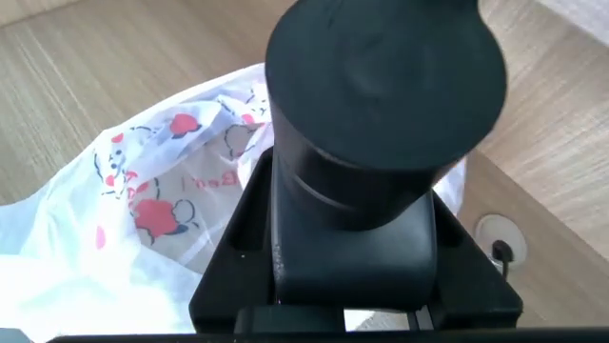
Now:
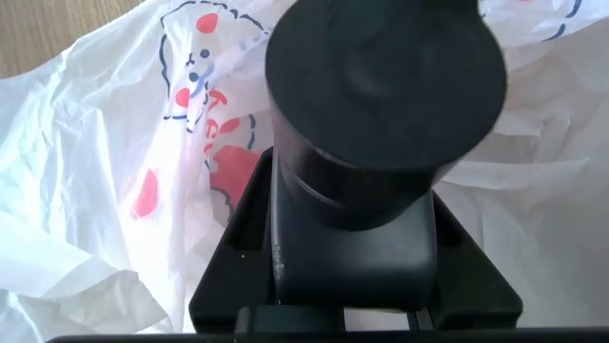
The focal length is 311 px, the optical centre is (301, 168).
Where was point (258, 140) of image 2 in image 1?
[163, 193]
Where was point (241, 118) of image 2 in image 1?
[149, 181]
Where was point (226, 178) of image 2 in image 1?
[146, 220]
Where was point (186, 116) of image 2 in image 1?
[114, 191]
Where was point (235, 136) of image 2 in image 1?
[147, 193]
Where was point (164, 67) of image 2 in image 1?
[97, 169]
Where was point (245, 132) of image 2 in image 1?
[152, 190]
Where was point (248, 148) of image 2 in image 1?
[157, 198]
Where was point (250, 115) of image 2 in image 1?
[155, 178]
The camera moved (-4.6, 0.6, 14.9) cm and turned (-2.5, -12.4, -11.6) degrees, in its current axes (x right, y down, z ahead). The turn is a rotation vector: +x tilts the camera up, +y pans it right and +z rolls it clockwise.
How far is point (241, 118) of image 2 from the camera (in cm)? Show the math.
In image 1: (149, 181)
Lens distortion: small
With the camera's turn undone = (149, 181) rotated by (2.5, 12.4, 11.6) degrees = (227, 145)
Disparity in y = 145 - 118 = 27 px
Pixels from centre = 145 - 168 = -23 px
Depth = (focal length * move down - pixels from centre * move ahead) / disparity = (311 * 0.6 - (-23) * 14.9) / 27 = (186.6 - (-342.7)) / 27 = 529.3 / 27 = 19.6 cm
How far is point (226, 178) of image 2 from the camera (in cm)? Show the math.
In image 1: (146, 220)
Lens distortion: small
With the camera's turn undone = (146, 220) rotated by (2.5, 12.4, 11.6) degrees = (218, 180)
Disparity in x = 218 - 226 = -8 px, too small to triangulate
Depth by eye ~ 18.2 cm
